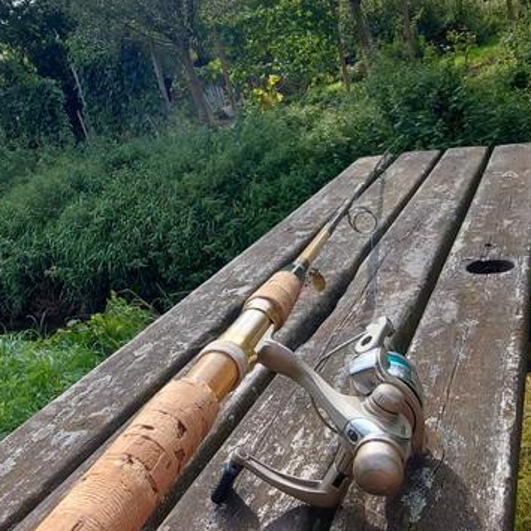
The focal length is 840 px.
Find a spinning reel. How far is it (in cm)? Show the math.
Pixel: (350, 419)
Edge pixels: (220, 504), (407, 359)
Apparent size = √((407 − 220)² + (504 − 359)²) = 237 px
Physical size ≈ 10.7 cm
Distance from the camera = focal length × physical size / apparent size = 840 × 10.7 / 237 = 37.9 cm
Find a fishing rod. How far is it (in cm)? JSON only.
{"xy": [157, 467], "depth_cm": 32.5}
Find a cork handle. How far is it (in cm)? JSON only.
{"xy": [117, 495], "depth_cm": 30.3}
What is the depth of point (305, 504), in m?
0.393
